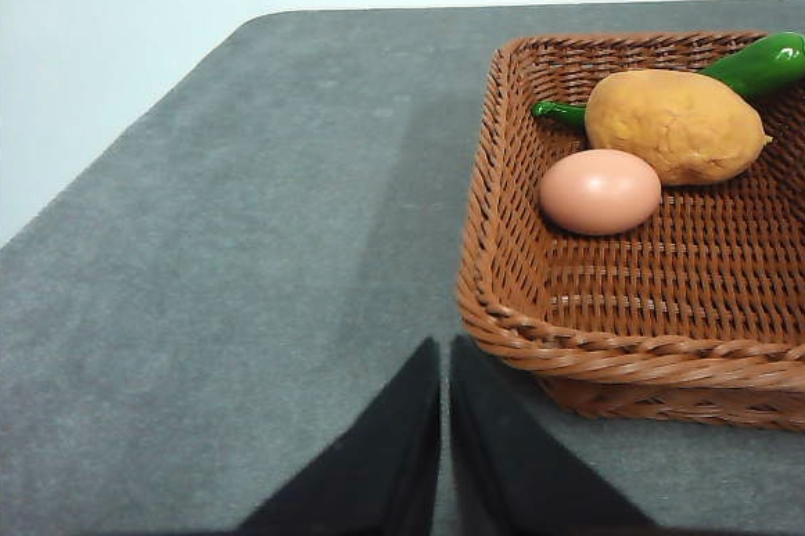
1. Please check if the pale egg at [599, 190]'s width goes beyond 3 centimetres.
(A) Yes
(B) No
A
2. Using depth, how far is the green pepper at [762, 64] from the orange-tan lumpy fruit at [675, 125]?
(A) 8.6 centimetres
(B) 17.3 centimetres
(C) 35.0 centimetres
A
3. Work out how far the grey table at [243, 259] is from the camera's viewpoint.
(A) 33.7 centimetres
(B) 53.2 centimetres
A
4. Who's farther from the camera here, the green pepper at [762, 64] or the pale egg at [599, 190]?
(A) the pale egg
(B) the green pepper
B
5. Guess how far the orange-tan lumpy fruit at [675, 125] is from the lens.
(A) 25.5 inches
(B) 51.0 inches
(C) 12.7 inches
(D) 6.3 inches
C
